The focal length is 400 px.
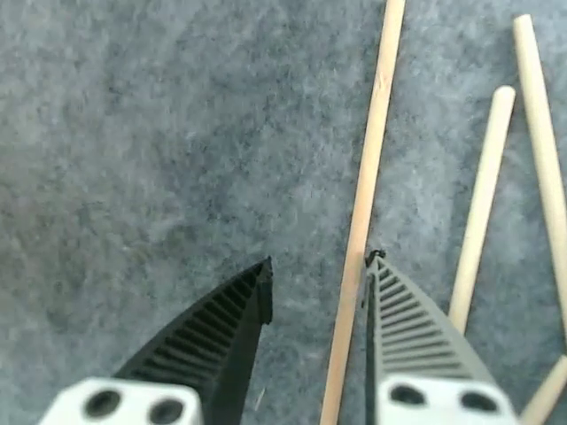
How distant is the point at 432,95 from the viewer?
5.04 inches

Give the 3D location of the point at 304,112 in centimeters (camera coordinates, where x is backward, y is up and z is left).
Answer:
(-13.2, 3.3, -0.7)

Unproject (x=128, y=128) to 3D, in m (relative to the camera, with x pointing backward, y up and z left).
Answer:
(-0.139, 0.029, 0.054)

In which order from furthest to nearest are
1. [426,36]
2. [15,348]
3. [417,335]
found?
[15,348]
[426,36]
[417,335]

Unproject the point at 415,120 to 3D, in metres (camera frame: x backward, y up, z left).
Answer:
(-0.129, 0.029, -0.042)

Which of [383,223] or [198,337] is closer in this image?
[198,337]

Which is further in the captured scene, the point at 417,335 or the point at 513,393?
the point at 513,393

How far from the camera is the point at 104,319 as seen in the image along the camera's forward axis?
0.144 metres

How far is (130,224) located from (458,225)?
0.111 m

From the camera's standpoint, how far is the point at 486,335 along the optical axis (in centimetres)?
13.1

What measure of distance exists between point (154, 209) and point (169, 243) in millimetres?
13

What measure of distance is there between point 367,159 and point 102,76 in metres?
0.096

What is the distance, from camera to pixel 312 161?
13.3 centimetres

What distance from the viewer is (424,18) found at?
127mm

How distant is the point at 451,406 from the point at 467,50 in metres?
0.105

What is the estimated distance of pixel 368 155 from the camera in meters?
0.130

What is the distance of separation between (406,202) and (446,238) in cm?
1.8

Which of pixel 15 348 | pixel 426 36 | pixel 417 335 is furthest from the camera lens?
pixel 15 348

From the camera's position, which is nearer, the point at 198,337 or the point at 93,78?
the point at 198,337

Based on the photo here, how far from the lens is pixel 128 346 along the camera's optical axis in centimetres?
14.4

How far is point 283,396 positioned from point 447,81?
0.385 ft

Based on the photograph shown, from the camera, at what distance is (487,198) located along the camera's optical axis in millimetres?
126

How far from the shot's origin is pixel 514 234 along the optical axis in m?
0.128
